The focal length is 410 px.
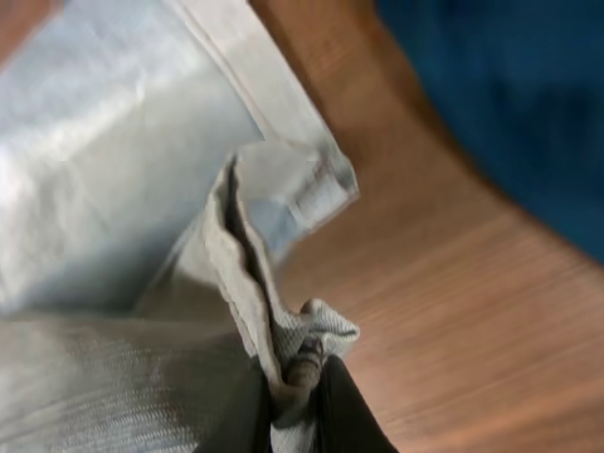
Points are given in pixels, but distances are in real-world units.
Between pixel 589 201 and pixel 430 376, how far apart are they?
133 mm

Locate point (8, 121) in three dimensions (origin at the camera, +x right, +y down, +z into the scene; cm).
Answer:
(-19.5, -7.0, 26.8)

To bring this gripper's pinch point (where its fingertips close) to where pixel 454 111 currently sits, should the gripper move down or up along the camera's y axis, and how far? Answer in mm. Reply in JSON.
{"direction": "up", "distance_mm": 92}

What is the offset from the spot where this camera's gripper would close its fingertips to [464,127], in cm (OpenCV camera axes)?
(8.3, -8.5, 11.2)

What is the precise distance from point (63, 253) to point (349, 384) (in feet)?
0.810

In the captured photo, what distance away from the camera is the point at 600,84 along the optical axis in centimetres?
18.6

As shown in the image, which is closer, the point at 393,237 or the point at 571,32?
the point at 571,32

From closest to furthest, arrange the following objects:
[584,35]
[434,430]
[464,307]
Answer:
[584,35] < [464,307] < [434,430]

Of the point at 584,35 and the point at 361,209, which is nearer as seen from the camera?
the point at 584,35

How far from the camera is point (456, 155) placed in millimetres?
222

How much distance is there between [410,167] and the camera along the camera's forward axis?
228 mm

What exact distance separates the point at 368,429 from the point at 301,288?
19.7cm

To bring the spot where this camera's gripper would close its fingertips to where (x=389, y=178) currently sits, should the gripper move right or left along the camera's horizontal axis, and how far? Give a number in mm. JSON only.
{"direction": "right", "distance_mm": 50}

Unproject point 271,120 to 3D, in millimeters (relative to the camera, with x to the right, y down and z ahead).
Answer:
(-17, -60, 232)

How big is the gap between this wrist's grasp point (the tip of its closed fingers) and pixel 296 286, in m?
0.163

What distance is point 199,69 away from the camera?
9.14 inches

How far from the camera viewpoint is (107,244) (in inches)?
10.05

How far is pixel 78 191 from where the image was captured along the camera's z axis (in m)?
0.260

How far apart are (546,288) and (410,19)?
16.2cm

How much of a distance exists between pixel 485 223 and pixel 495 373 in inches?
3.61

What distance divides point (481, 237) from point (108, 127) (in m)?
0.230

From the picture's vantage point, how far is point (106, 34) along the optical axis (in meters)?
0.244

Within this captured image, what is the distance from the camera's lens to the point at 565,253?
22.0 cm

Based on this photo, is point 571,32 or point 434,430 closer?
point 571,32

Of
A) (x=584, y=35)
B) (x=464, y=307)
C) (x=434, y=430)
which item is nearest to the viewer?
(x=584, y=35)

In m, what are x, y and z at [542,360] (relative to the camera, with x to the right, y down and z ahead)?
(0.139, 0.078, 0.234)

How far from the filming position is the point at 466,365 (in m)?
0.245
